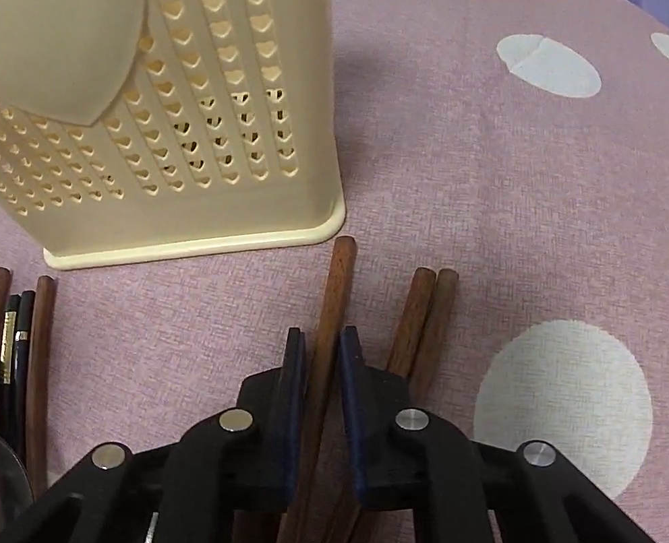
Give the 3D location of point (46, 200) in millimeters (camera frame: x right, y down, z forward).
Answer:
(-100, -23, 118)

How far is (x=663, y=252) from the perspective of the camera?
0.462 ft

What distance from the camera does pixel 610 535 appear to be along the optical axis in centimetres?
4.7

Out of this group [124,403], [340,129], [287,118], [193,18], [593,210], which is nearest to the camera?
[193,18]

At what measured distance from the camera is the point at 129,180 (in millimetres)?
113

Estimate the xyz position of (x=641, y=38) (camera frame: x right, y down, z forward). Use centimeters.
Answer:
(25.9, -18.5, 23.1)

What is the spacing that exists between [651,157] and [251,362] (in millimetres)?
218

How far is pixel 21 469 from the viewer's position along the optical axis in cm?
10.5

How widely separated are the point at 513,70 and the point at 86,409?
0.264 meters

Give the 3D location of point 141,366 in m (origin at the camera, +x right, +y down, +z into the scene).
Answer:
(-0.067, 0.034, 0.132)

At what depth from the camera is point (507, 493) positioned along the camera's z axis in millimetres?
65

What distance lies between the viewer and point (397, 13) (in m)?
0.235

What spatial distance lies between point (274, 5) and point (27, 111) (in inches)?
2.83

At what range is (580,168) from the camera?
6.48 inches

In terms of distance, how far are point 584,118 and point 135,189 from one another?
0.214 metres

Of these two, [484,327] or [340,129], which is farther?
[340,129]

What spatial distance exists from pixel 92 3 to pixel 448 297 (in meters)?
0.130

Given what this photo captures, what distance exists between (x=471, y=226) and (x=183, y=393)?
0.120 m

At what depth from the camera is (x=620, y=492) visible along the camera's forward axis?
3.93 inches

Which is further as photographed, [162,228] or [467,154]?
[467,154]

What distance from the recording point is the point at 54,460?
0.113 m

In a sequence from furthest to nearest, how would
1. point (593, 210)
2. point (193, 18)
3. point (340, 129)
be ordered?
point (340, 129), point (593, 210), point (193, 18)
